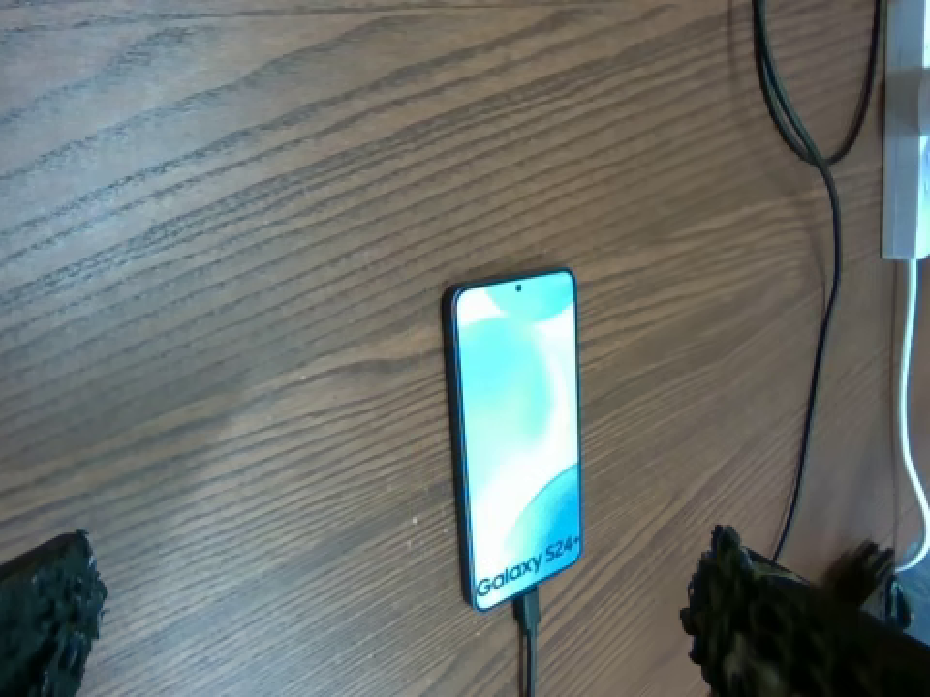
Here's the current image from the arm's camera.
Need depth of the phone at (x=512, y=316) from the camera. 11.2 inches
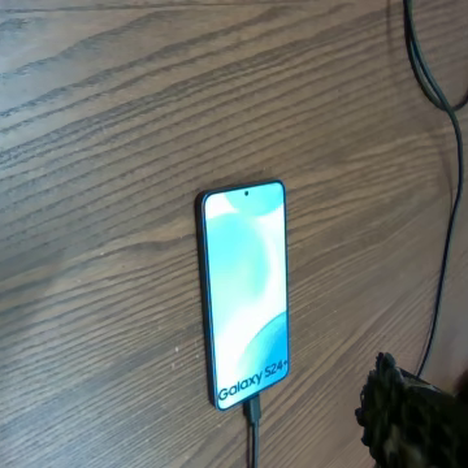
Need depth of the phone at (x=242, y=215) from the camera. 11.2 inches
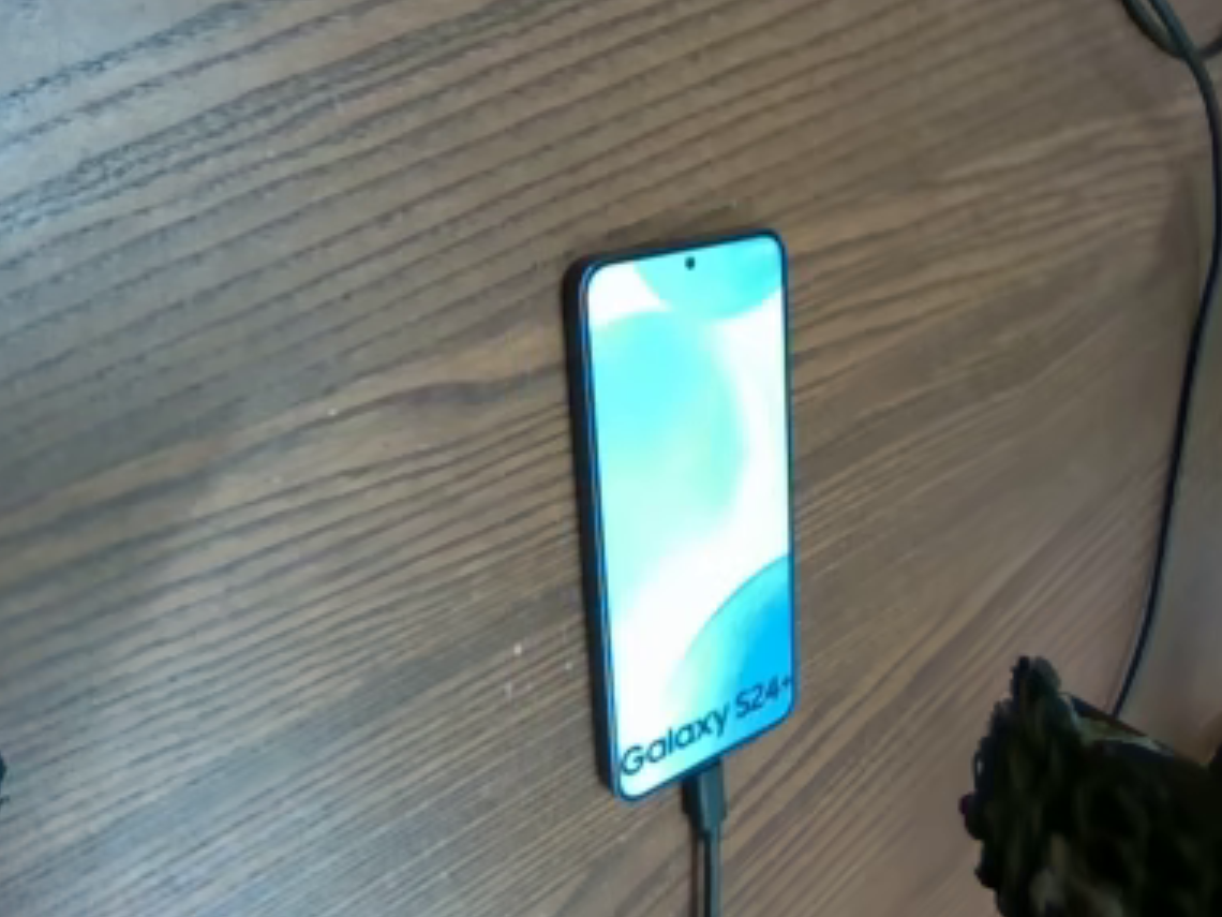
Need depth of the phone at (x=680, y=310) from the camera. 11.2 inches
